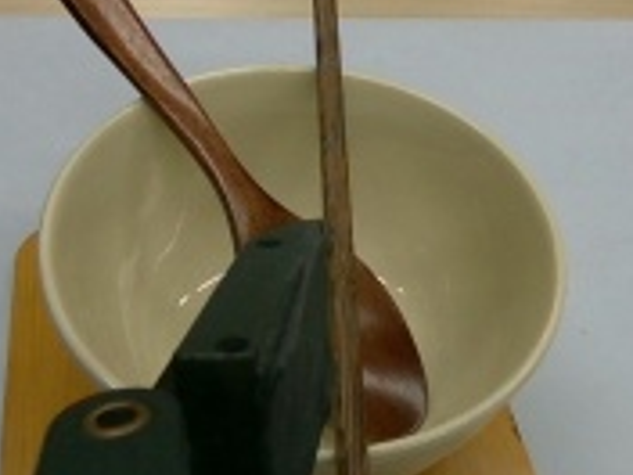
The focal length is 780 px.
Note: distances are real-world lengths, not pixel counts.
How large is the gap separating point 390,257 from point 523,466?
7.4 cm

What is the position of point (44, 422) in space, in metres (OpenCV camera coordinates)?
(-0.071, 0.049, 0.221)

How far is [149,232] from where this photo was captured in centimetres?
21.9

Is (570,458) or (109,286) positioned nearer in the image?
(109,286)

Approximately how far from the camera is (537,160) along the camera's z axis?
12.43 inches

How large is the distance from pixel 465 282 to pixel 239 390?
160 millimetres

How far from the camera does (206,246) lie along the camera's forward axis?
236 mm

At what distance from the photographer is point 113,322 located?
199 mm

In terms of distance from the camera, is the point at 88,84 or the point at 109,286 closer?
the point at 109,286

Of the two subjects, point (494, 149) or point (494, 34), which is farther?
point (494, 34)

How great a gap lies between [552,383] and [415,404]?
0.209 ft

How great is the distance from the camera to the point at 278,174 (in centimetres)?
23.9

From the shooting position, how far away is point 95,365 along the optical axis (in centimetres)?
15.8

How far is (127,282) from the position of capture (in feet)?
0.693

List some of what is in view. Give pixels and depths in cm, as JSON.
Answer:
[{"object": "brown spoon", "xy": [106, 8], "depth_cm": 20.4}, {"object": "cream bowl", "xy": [465, 206], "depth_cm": 22.4}]

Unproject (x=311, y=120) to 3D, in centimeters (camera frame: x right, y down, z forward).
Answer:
(-0.1, -3.5, 23.4)

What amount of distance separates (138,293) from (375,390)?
0.068 metres

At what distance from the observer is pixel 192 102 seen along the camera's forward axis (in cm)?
20.7
